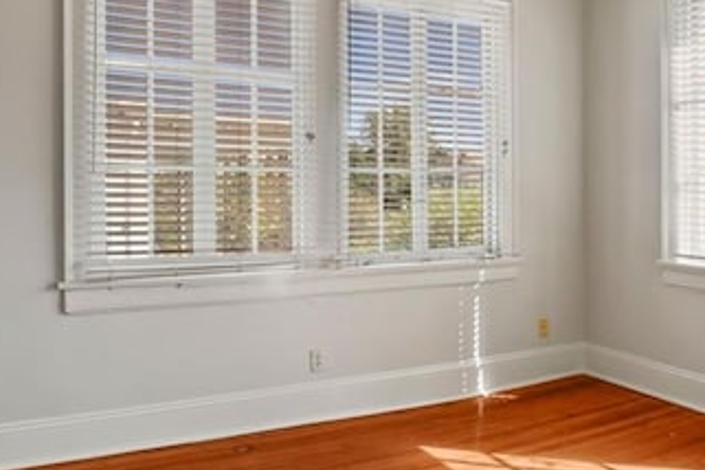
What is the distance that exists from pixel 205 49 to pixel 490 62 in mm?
1660

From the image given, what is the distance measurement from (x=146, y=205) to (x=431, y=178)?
5.03ft

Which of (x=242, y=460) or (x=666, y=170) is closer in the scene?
(x=242, y=460)

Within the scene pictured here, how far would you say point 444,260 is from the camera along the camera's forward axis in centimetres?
406

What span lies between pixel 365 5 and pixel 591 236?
2.01 metres

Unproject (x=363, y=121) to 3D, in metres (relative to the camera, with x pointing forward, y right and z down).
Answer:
(3.79, 0.07, -0.60)

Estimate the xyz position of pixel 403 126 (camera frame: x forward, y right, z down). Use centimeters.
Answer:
(389, 28, -59)

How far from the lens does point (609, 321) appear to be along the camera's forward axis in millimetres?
4345

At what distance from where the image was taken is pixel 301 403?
374 cm

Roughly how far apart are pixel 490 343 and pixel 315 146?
1.57 metres

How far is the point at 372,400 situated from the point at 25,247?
185 centimetres

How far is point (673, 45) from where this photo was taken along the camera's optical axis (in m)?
3.81

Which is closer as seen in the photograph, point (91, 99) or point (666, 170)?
point (91, 99)

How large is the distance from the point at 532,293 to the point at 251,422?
5.96 feet

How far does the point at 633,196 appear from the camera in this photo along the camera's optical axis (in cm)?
413

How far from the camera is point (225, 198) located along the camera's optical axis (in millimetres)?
3535

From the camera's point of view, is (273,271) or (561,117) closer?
(273,271)

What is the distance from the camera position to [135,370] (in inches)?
135

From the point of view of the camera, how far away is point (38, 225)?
3.24 metres

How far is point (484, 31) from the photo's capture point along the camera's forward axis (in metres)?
4.10

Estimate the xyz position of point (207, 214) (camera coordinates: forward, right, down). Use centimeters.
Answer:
(350, -68, -10)
